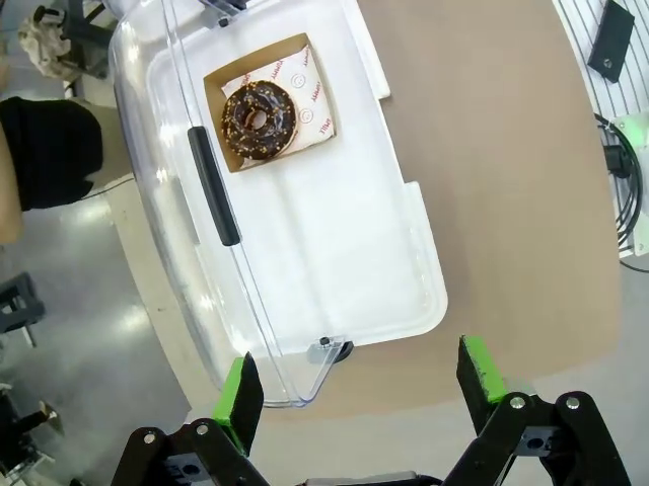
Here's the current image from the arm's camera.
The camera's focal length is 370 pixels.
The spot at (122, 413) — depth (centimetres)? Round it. It's about 176 centimetres away.
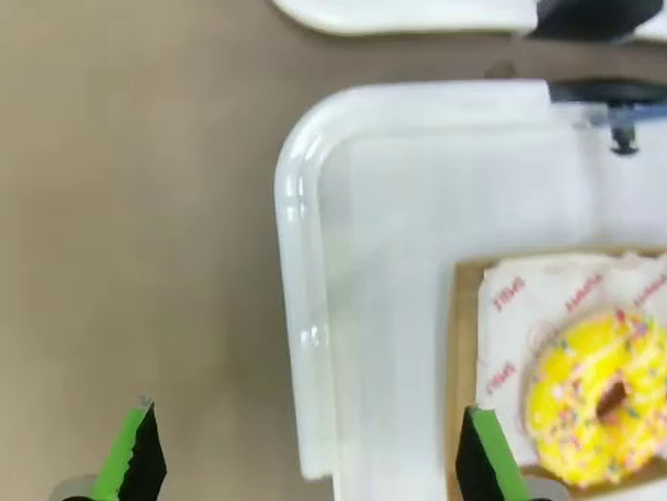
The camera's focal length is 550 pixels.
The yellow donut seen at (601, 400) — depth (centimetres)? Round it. It's about 25 centimetres away.
